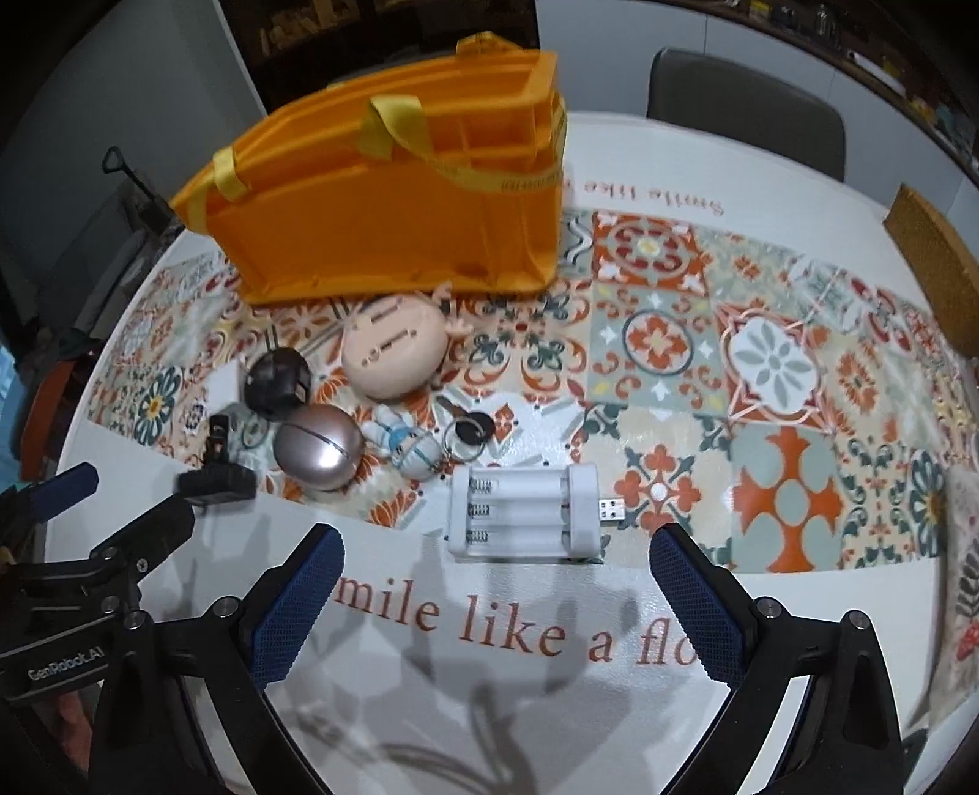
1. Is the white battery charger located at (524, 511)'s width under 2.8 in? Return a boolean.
True
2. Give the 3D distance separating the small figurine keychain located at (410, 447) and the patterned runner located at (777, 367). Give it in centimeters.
25 cm.
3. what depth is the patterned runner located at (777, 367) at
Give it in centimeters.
21 cm.
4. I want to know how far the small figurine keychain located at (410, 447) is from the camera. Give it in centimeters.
19 cm.
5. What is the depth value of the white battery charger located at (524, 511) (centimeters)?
19 cm.
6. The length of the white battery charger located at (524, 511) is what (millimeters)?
75 mm.
